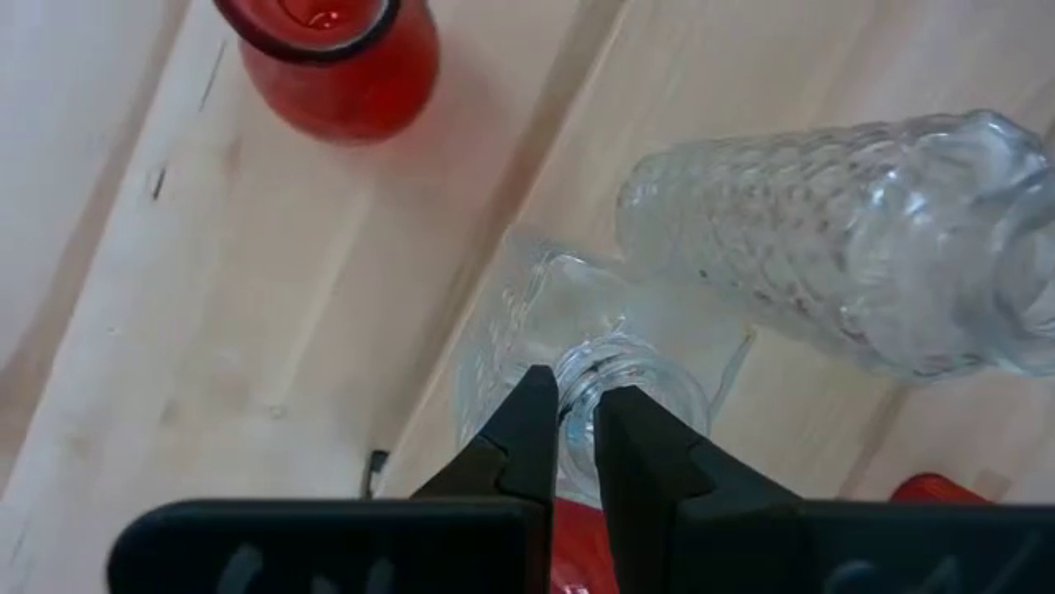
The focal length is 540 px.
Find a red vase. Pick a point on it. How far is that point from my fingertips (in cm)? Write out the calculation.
Where the fingertips would meet: at (580, 395), depth: about 11.0 cm
Red vase: at (338, 55), depth: about 12.3 cm
Forward = object depth - fingertip depth = 12.3 - 11.0 = 1.3 cm
Right of the fingertips: about -5.5 cm
Down from the fingertips: about -7.6 cm
Straight-line distance = sqrt(forward^2 + right^2 + down^2) = sqrt(1.3^2 + (-5.5)^2 + (-7.6)^2) = 9.5 cm
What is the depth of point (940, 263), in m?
0.091
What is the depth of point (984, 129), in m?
0.092
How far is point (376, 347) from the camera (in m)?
0.243
